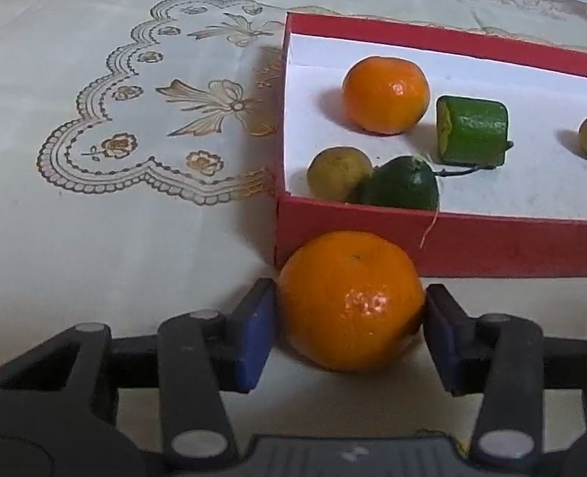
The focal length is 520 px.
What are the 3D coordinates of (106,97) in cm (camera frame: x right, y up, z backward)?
(-10.5, 7.4, -26.9)

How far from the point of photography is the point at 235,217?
0.206 m

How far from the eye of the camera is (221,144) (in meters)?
0.243

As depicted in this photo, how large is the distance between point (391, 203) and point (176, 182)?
9.5 cm

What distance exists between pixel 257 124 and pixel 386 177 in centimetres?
10.6

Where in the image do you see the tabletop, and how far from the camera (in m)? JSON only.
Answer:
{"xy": [19, 172], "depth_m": 0.213}

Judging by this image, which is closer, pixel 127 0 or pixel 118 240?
pixel 118 240

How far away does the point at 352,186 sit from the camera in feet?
0.636

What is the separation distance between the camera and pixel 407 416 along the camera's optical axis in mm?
144

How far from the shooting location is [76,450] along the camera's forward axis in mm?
62

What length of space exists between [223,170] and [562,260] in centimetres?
14.7

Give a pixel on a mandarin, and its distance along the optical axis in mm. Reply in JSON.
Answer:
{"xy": [350, 300], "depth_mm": 133}

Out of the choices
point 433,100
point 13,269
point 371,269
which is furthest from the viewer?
point 433,100

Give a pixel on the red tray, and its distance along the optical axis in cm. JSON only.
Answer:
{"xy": [510, 246], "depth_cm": 17.3}

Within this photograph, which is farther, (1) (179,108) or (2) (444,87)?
(2) (444,87)

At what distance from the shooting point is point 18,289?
0.165m

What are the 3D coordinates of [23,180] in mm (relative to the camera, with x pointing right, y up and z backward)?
(-120, 22, -209)

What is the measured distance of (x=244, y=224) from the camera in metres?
0.204

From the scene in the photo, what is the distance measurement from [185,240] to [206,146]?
0.215ft

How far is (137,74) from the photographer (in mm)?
293
